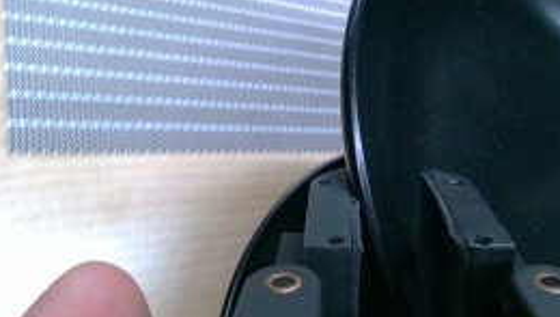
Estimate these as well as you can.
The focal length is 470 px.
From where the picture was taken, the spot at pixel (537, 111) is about 0.18 m away.
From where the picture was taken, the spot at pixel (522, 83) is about 0.19 m away.
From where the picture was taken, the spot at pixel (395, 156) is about 0.13 m away.
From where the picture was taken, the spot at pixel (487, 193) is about 0.16 m away.
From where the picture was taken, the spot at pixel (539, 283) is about 0.06 m away.
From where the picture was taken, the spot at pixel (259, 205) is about 0.20 m away.
